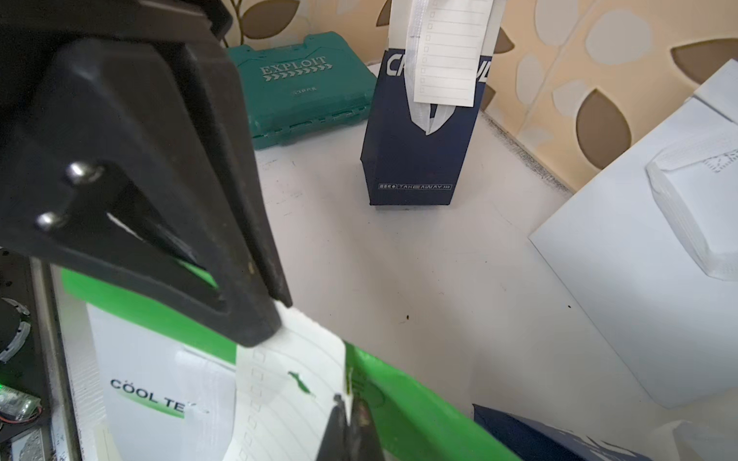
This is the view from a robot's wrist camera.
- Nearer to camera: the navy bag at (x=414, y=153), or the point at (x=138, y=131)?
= point at (x=138, y=131)
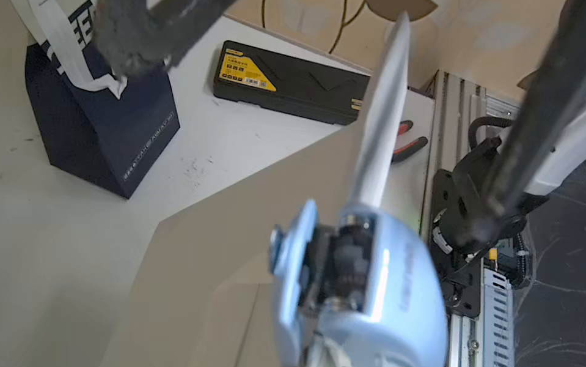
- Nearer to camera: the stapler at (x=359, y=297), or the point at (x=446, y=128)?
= stapler at (x=359, y=297)
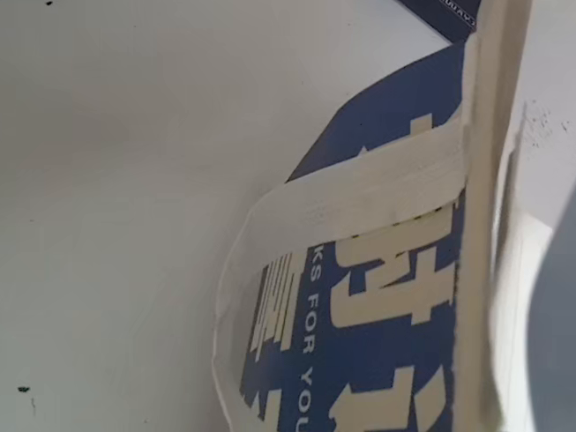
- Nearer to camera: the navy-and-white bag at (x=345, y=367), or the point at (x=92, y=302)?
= navy-and-white bag at (x=345, y=367)
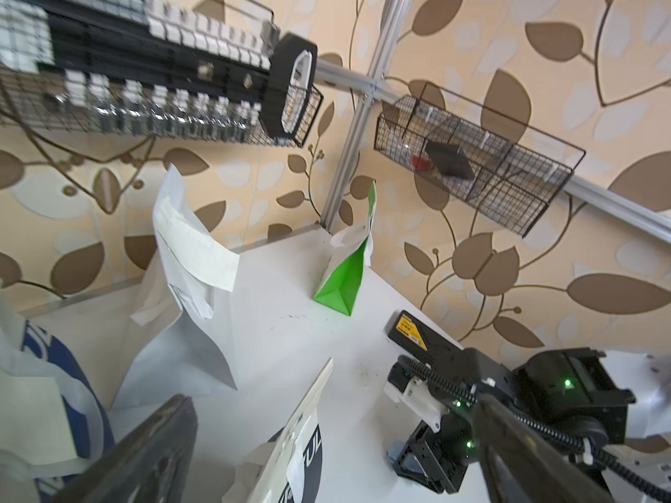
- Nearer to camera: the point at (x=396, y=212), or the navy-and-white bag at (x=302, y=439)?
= navy-and-white bag at (x=302, y=439)
